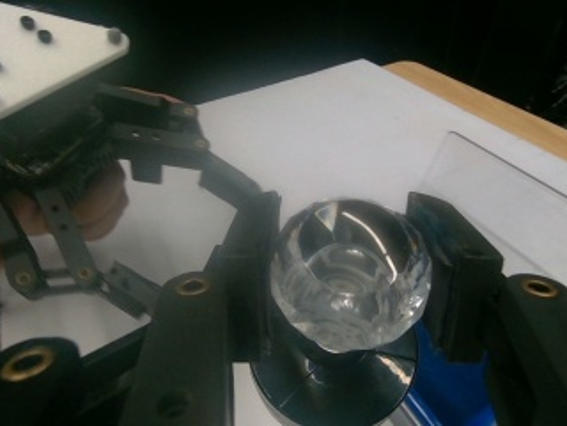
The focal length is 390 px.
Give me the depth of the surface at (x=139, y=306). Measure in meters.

I'd estimate 0.173 m.

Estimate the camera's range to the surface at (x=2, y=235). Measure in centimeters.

I'd estimate 17.0 cm.

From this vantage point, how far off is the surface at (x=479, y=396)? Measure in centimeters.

It's about 19.8 cm away.

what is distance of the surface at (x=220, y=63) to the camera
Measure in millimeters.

It's 1083 mm away.

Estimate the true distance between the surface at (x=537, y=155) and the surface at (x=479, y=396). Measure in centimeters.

They're about 29.1 cm apart.

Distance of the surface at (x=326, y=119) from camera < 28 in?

Yep.

